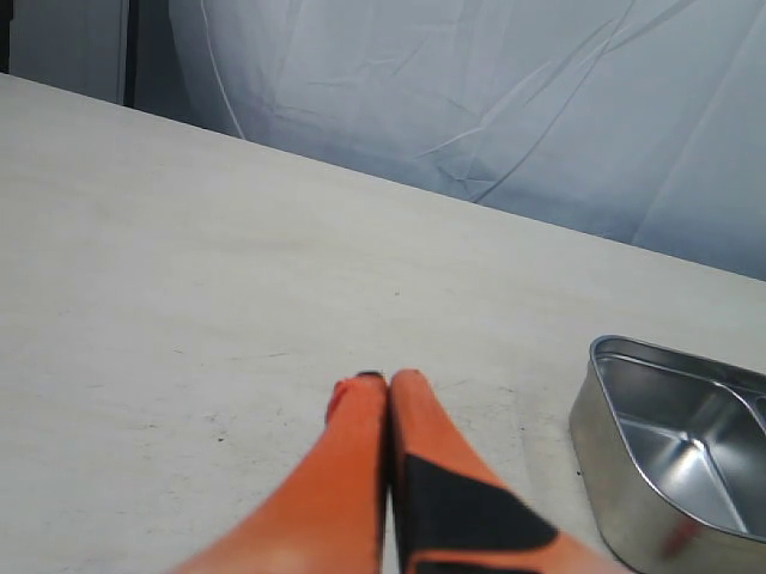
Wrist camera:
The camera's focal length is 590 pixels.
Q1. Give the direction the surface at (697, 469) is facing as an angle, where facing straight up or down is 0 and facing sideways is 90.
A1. 17°

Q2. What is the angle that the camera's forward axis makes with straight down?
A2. 58°

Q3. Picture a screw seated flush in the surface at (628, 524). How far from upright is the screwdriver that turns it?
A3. 79°

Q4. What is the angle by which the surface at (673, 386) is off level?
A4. 81°

